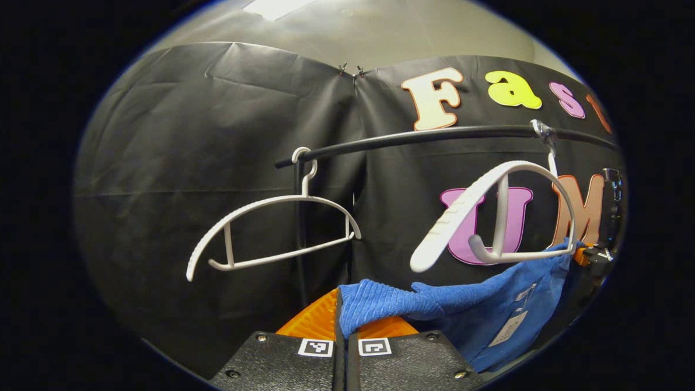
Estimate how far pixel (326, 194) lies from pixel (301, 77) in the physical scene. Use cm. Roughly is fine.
Roughly 56 cm.
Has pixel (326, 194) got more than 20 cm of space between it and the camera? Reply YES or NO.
YES
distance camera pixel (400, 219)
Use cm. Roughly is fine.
Pixel (400, 219) sits about 64 cm away.
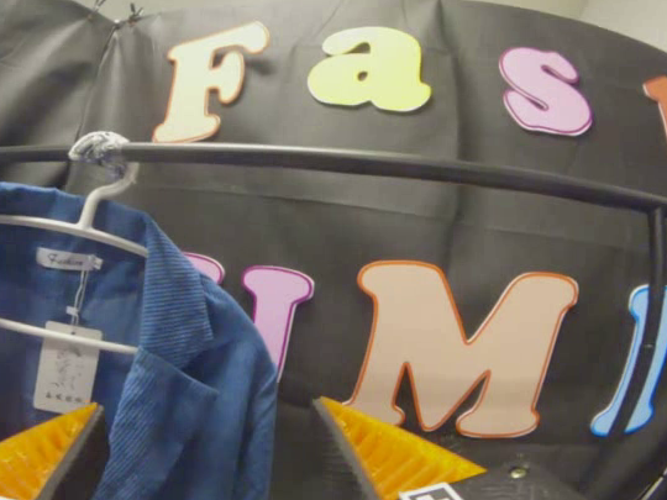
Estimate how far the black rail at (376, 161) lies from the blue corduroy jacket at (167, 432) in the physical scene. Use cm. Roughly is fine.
Roughly 30 cm.
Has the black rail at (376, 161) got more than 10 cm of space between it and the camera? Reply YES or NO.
YES
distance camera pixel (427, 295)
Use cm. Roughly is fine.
Pixel (427, 295) sits about 59 cm away.
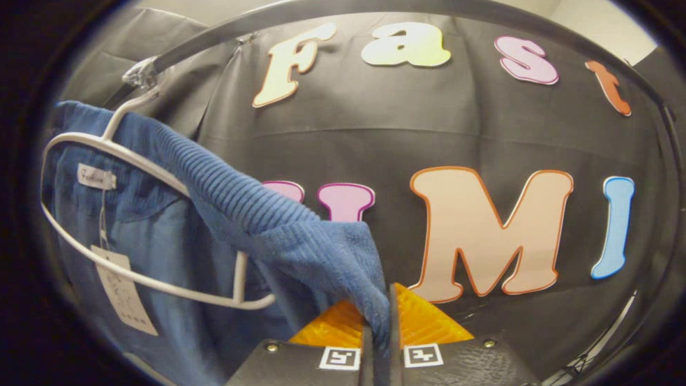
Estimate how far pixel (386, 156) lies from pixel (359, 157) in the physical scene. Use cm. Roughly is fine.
Roughly 6 cm.
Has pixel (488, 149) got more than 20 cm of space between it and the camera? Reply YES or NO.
YES
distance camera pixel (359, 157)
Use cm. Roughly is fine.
Pixel (359, 157) sits about 46 cm away.
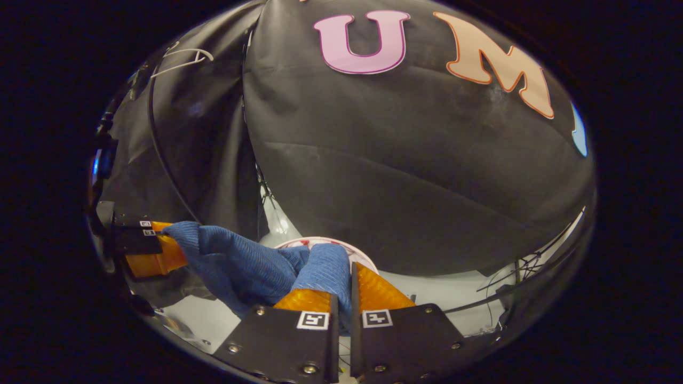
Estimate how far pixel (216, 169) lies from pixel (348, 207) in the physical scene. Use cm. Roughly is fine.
Roughly 54 cm.
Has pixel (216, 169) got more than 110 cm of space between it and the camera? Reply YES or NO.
NO
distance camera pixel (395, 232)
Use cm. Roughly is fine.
Pixel (395, 232) sits about 57 cm away.
